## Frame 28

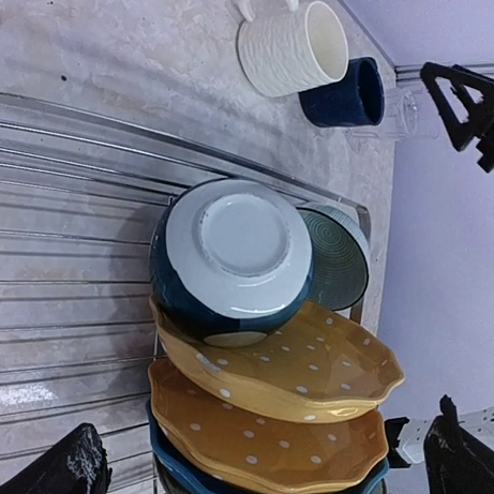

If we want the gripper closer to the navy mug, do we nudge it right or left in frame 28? right
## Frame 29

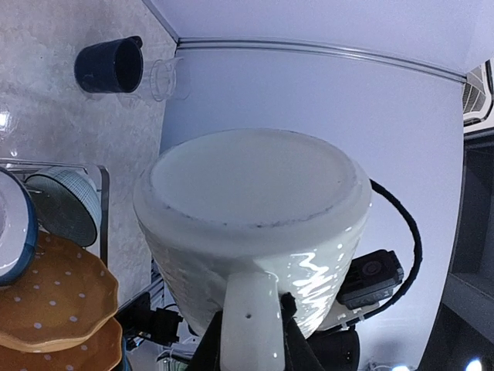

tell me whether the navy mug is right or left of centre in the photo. left
